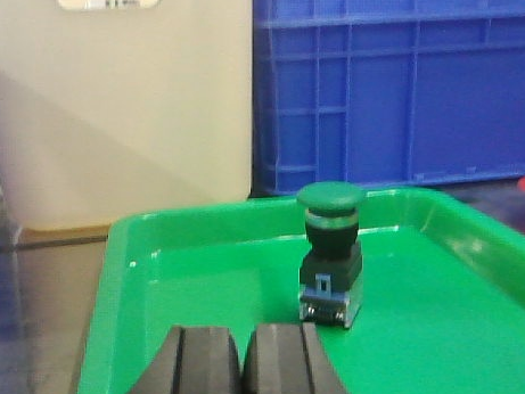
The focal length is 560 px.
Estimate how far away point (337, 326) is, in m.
0.31
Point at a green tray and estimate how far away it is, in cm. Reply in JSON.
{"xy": [482, 371], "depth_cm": 26.7}
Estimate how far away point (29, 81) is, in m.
0.44
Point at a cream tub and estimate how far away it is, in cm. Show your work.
Pixel: (107, 87)
Endpoints: (100, 10), (100, 226)
Span in the image = 226 − 10 = 216 px
Physical span ≈ 17.4 cm
Distance = focal length × physical span ÷ span in the image = 560 × 17.4 ÷ 216 = 45.1 cm
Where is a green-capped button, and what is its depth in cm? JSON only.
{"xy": [330, 252], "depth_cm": 30.0}
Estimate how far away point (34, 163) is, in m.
0.46
